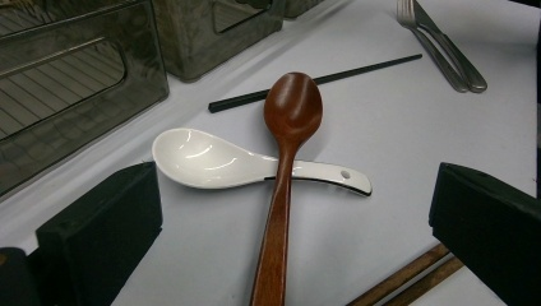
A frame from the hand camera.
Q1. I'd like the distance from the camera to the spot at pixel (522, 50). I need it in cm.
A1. 33.2

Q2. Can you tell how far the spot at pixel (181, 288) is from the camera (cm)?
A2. 13.2

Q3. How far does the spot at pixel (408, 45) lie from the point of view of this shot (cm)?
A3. 31.9

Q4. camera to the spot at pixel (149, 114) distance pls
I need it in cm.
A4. 20.9

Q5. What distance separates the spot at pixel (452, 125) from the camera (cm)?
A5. 22.9

